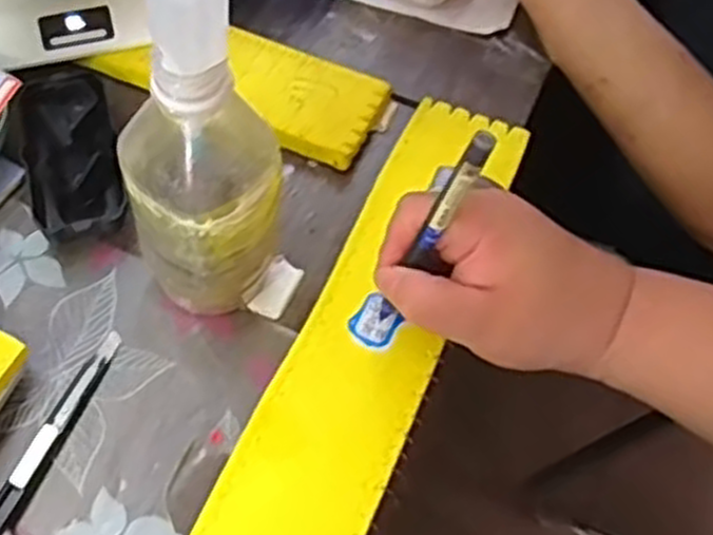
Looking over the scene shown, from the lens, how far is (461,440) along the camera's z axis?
3.581 feet

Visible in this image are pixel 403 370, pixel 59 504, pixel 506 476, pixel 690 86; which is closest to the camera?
pixel 59 504

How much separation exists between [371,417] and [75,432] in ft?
0.463

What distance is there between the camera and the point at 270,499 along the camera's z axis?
0.382 metres

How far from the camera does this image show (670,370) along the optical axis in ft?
1.268

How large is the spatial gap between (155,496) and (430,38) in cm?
33.0

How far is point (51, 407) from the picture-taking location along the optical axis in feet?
1.307

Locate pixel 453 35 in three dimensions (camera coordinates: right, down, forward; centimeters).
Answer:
(6.0, -14.9, 55.1)

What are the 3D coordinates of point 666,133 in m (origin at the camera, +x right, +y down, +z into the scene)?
(0.170, -0.077, 0.510)

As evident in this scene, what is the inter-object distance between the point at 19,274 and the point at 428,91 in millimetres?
265

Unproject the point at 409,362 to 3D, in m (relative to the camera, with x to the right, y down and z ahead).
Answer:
(0.024, 0.045, 0.420)

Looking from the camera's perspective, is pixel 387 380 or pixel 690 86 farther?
pixel 690 86

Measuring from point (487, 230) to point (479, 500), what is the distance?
0.758 metres

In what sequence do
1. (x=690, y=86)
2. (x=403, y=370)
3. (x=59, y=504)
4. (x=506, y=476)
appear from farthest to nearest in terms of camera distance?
(x=506, y=476), (x=690, y=86), (x=403, y=370), (x=59, y=504)

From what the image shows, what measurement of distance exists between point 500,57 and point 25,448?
1.192 ft

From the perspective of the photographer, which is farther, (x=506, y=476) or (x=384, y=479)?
(x=506, y=476)

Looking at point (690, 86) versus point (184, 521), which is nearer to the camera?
point (184, 521)

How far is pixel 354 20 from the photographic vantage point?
554 millimetres

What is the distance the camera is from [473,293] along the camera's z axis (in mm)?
383

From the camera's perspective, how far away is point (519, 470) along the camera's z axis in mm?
1084

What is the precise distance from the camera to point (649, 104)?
20.07 inches

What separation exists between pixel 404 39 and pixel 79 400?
11.97 inches

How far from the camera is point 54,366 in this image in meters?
0.411
